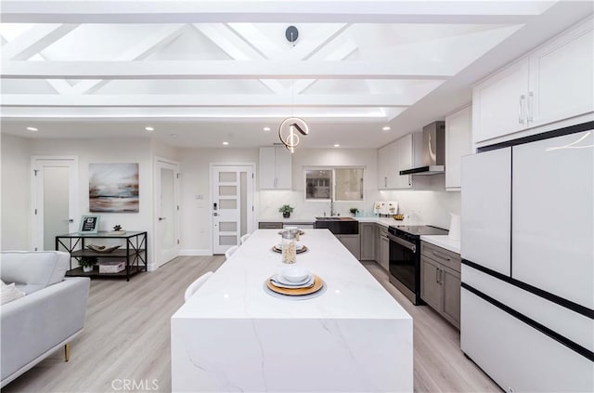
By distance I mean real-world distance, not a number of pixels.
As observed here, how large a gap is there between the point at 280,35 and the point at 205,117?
1365mm

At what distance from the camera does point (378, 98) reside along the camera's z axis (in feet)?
8.04

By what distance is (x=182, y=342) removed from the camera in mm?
1034

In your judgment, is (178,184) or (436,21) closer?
(436,21)

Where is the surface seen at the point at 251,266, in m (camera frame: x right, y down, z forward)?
(-0.35, 0.54, 1.81)

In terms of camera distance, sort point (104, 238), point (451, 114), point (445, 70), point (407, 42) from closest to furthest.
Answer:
point (445, 70) < point (407, 42) < point (451, 114) < point (104, 238)

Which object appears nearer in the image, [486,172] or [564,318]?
[564,318]

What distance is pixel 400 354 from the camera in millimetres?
1035

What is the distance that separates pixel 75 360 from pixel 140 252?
2.58 meters

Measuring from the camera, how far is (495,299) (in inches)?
68.8

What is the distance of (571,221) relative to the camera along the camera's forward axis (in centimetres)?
128

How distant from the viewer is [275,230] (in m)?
3.38

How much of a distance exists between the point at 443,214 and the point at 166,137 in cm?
480

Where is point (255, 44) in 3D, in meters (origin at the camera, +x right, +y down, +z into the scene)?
(-0.40, -1.48, 2.27)

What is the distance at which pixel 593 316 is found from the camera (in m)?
1.17

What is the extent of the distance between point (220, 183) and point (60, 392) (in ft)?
13.2

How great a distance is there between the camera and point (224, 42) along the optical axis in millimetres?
2539

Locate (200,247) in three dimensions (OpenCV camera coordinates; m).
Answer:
(-2.23, 1.17, 5.38)

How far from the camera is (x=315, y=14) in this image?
1.30 meters

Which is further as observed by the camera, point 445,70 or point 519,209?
point 445,70

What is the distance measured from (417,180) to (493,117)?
6.52 feet

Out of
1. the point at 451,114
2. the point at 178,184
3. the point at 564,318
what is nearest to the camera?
the point at 564,318

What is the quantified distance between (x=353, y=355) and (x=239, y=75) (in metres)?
1.97
